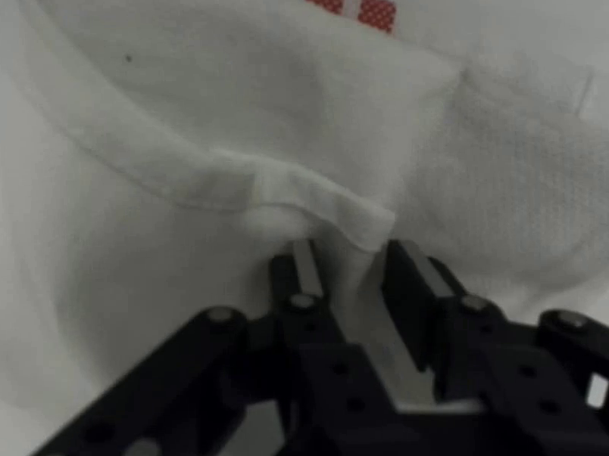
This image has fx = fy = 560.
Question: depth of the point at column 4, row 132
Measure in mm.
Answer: about 155 mm

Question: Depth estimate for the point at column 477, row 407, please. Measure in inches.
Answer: about 4.2 in

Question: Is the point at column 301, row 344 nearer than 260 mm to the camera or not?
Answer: yes

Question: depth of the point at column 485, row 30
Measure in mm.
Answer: about 168 mm

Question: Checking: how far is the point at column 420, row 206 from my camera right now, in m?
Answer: about 0.173 m

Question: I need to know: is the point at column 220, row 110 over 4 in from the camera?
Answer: yes

